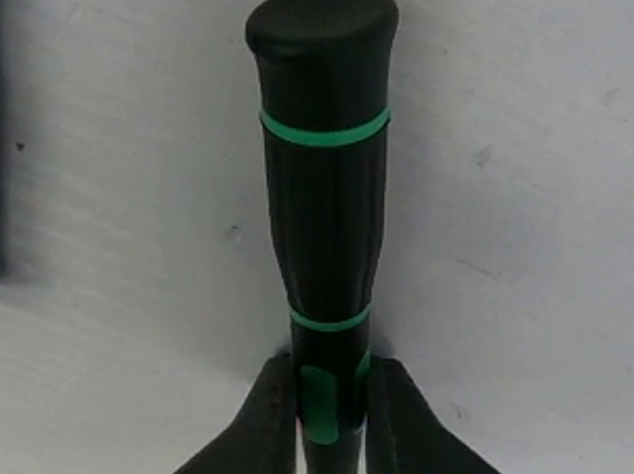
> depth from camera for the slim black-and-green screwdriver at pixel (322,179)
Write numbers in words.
eleven centimetres
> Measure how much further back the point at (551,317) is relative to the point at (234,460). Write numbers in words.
five centimetres
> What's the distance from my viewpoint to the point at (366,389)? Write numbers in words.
fourteen centimetres
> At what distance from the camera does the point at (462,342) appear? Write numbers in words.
fifteen centimetres
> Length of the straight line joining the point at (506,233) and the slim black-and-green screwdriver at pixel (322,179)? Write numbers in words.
four centimetres
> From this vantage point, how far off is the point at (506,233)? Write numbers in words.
thirteen centimetres
